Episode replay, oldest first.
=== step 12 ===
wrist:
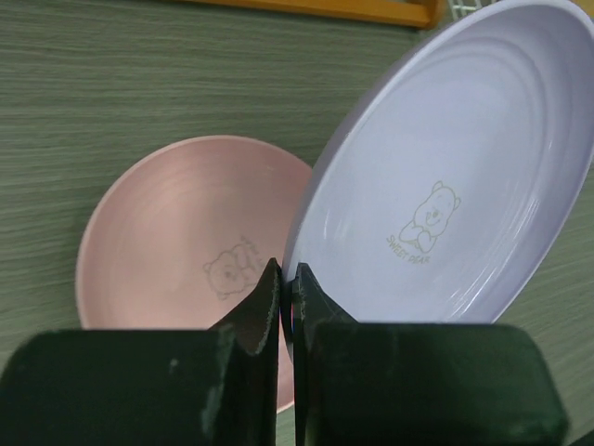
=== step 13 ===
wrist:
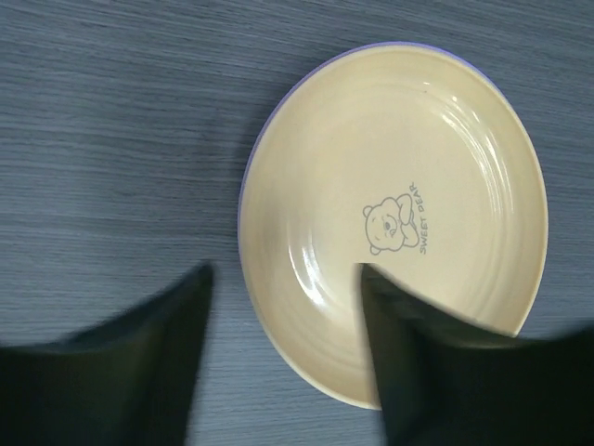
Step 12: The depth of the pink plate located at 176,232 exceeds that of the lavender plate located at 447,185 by 7.6 cm.
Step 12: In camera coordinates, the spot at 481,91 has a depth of 15.8 cm.
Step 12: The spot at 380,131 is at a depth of 14.4 cm.
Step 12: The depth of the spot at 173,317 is 24.7 cm.
